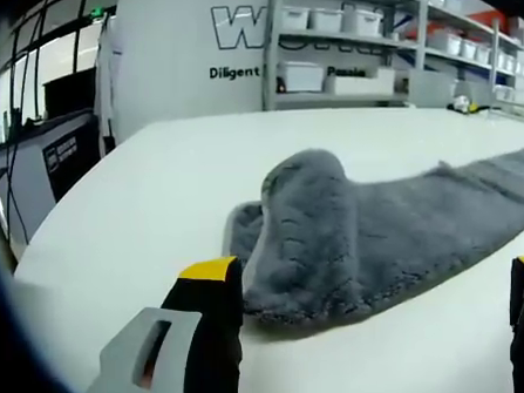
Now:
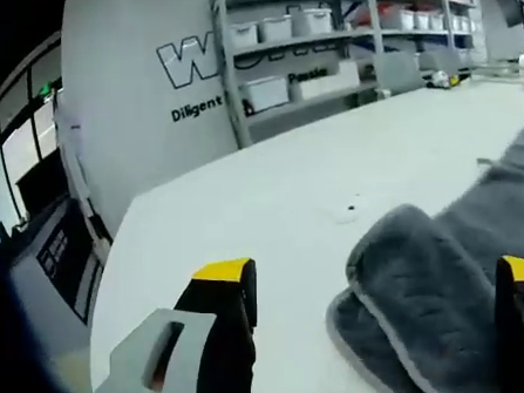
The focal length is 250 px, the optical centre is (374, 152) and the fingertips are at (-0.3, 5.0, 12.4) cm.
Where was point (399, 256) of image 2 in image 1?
[296, 176]
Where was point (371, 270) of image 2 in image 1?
[278, 187]
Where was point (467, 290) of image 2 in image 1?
[330, 217]
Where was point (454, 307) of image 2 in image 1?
[311, 226]
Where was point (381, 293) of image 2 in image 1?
[274, 207]
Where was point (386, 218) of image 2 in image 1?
[303, 151]
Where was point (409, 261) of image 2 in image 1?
[300, 182]
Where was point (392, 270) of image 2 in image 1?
[288, 188]
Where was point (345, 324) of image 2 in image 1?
[242, 221]
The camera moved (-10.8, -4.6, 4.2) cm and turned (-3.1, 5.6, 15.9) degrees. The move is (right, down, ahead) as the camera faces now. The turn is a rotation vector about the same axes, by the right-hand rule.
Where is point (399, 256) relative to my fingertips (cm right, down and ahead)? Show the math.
Match in image 1: (296, 176)
Lens distortion: small
With the camera's turn undone = (296, 176) rotated by (3.1, -5.6, -15.9) degrees = (277, 188)
Parallax in x = 277 - 399 = -122 px
Pixels from centre = 277 - 374 = -97 px
Depth = (focal length · move right - pixels from centre · move ahead) / parallax = (250 · (-10.8) - (-97) · 4.2) / (-122) = (-2700 - (-407.4)) / (-122) = -2292.6 / (-122) = 18.8 cm
Right of the camera ≈ 2.0 cm
Down from the camera ≈ 8.4 cm
Offset = (right, down, depth) - fingertips = (2.0, 8.4, 18.8) - (-0.3, 5.0, 12.4) = (2.3, 3.4, 6.4) cm
Between the fingers? no
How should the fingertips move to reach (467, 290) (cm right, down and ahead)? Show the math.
Match in image 1: (330, 217)
Lens distortion: too large to triangulate
Depth by eye ≈ 15.2 cm
Right of the camera ≈ 6.7 cm
Down from the camera ≈ 10.0 cm
Offset = (right, down, depth) - fingertips = (6.7, 10.0, 15.2) - (-0.3, 5.0, 12.4) = (7.0, 5.0, 2.8) cm
Between the fingers? no
